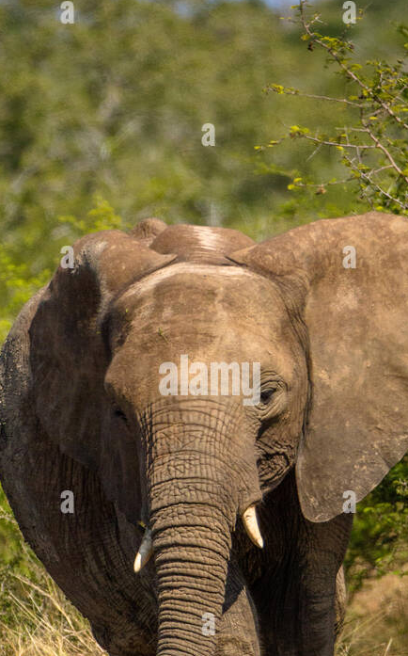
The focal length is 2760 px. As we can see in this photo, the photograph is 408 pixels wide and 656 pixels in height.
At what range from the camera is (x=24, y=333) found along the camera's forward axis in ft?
45.1

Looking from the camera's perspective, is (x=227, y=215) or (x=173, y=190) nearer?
(x=173, y=190)

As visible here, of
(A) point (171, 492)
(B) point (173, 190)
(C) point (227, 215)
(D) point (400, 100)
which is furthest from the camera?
(C) point (227, 215)

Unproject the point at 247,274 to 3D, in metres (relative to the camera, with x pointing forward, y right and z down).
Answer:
(11.14, 0.18, -0.22)

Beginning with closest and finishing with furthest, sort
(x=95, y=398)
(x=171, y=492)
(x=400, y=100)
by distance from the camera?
(x=171, y=492) < (x=95, y=398) < (x=400, y=100)

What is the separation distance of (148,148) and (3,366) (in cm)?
6409

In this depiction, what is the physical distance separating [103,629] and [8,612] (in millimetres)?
3810

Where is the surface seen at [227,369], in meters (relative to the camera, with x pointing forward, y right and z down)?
(10.38, 0.09, 0.16)

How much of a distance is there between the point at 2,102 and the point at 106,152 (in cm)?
2166

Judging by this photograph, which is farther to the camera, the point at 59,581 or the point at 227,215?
the point at 227,215

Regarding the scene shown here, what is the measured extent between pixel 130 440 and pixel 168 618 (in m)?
0.96

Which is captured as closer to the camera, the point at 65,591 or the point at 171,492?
the point at 171,492

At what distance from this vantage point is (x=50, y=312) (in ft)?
40.8

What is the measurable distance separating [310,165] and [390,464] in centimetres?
3950

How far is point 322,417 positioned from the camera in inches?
448

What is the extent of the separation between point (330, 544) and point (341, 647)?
4794 millimetres

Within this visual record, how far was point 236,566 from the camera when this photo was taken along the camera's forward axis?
1149cm

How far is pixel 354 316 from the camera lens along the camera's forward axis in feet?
38.3

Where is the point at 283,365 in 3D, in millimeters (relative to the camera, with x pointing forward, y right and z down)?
(10907, 314, 149)

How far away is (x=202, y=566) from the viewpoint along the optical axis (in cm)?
1026

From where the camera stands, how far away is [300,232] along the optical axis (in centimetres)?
1182

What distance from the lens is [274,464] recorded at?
438 inches

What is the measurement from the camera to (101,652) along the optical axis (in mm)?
16226
